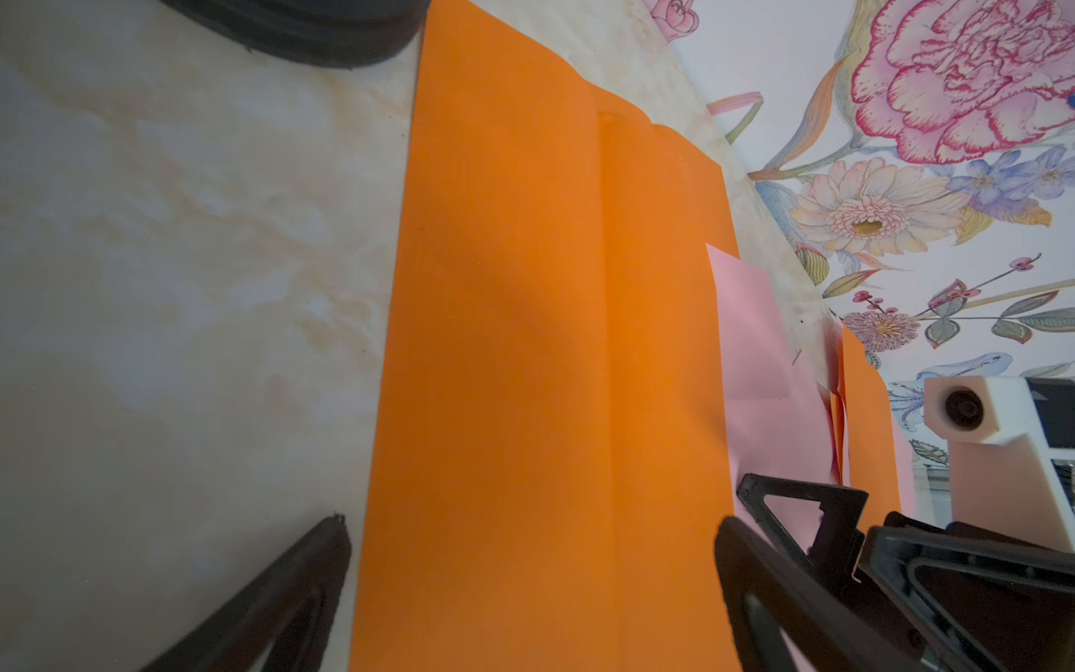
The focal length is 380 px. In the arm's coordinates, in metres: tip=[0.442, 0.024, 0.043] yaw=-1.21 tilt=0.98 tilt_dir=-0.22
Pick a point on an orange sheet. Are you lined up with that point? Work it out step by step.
Orange sheet: pixel (550, 481)
Where the gripper would land if it went straight down: (470, 523)
Gap right in the image ≈ 0.033 m
Gap up in the image ≈ 0.010 m
Image right, in the arm's axes = (cos(yaw), sin(yaw)) = (cos(-1.21), sin(-1.21)) = (0.353, -0.936)
Image up, in the arm's axes = (-sin(yaw), cos(yaw)) = (0.936, 0.353)
Move = gap right × image right + gap up × image up = 0.033 × (0.353, -0.936) + 0.010 × (0.936, 0.353) = (0.021, -0.027) m
Target = tip + move = (0.442, 0.024) + (0.021, -0.027) = (0.463, -0.003) m
Distance to move = √(0.021² + (-0.027)²) = 0.034 m
Lined up (within 0.02 m)? 0.034 ≥ 0.02, so no
